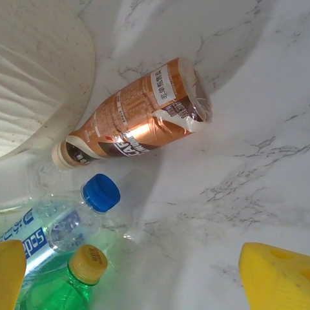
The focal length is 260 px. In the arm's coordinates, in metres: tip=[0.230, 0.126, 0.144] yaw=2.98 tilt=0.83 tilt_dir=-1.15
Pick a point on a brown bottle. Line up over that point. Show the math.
Brown bottle: pixel (137, 113)
Going straight down, the gripper lands at: (217, 235)
Error right in the picture ≈ -0.038 m
Error up in the picture ≈ 0.089 m
Picture right, in the arm's axes = (cos(yaw), sin(yaw)) = (cos(2.98), sin(2.98)) = (-0.987, 0.161)
Picture up, in the arm's axes = (-sin(yaw), cos(yaw)) = (-0.161, -0.987)
Move = error right * picture right + error up * picture up = -0.038 * (-0.987, 0.161) + 0.089 * (-0.161, -0.987) = (0.023, -0.094) m
Target = tip + move = (0.230, 0.126) + (0.023, -0.094) = (0.253, 0.032) m
Distance to move = sqrt(0.023^2 + (-0.094)^2) = 0.097 m
Already lined up (within 0.02 m)? 0.097 >= 0.02, so no
